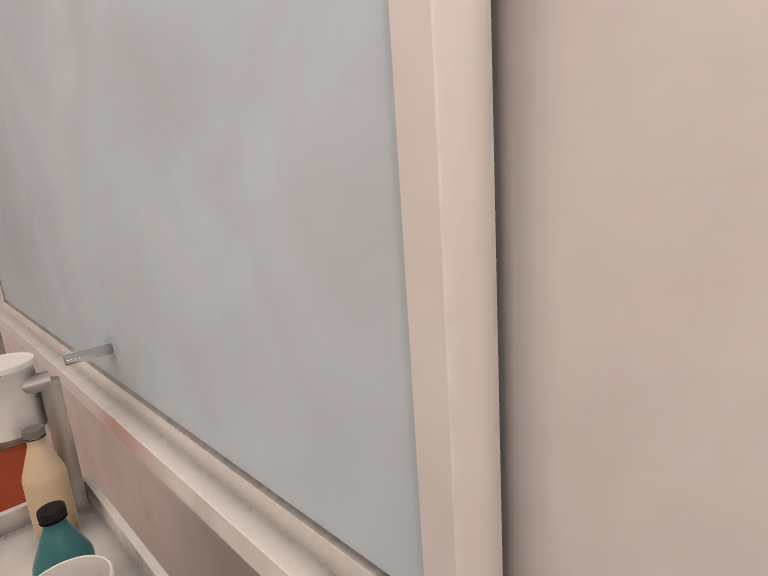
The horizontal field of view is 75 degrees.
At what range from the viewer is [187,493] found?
0.666m

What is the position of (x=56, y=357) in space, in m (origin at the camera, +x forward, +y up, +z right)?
(1.219, -0.170, -0.800)

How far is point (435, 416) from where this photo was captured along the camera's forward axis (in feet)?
1.129

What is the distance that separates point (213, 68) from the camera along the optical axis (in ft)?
1.521

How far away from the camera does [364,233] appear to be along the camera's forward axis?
1.194 ft

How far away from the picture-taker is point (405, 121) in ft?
1.013

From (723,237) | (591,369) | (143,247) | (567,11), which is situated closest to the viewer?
(723,237)

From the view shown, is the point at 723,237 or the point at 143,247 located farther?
the point at 143,247

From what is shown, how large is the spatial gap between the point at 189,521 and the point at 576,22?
108.1 centimetres

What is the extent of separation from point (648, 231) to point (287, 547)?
1.540 ft

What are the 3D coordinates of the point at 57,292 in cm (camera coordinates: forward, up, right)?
(113.8, -1.0, -74.5)

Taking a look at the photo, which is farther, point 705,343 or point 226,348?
point 226,348

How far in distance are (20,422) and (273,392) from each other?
49.4 centimetres

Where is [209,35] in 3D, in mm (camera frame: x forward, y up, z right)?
(457, 231, -160)

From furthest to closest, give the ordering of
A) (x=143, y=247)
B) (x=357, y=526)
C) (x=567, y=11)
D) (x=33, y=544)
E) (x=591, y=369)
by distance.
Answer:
1. (x=33, y=544)
2. (x=143, y=247)
3. (x=357, y=526)
4. (x=591, y=369)
5. (x=567, y=11)

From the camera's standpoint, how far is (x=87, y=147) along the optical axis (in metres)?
0.771

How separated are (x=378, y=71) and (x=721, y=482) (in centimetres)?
32.3

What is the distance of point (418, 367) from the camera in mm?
346

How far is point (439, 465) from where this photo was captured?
0.351 metres

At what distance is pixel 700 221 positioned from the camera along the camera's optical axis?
269 mm

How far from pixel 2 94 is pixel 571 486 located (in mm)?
1371

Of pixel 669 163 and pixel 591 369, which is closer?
pixel 669 163

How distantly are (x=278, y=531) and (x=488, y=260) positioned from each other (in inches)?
16.03
